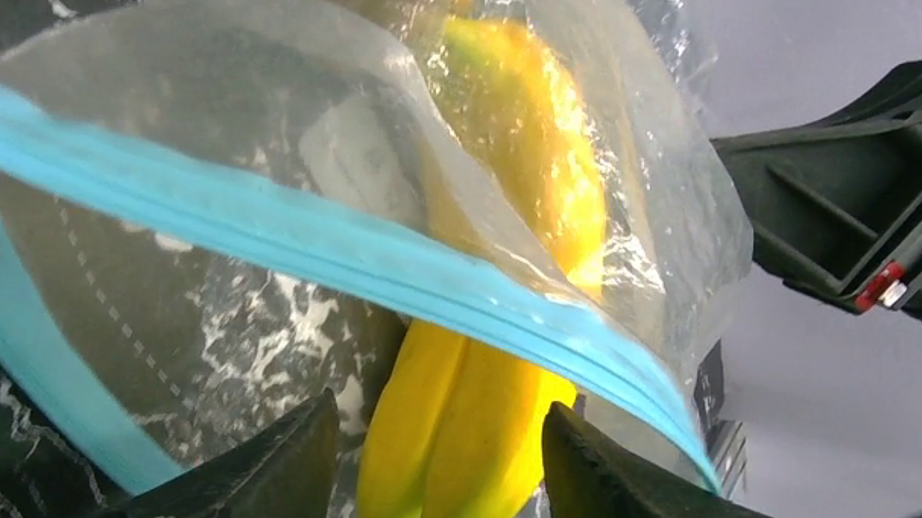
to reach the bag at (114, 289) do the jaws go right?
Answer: no
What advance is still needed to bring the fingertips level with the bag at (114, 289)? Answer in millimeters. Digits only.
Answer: 22
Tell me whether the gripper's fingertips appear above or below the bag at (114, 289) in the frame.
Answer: below
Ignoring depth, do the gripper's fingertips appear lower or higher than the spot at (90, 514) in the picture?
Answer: higher
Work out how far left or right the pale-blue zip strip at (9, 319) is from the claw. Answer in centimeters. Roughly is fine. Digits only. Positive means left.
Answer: 9
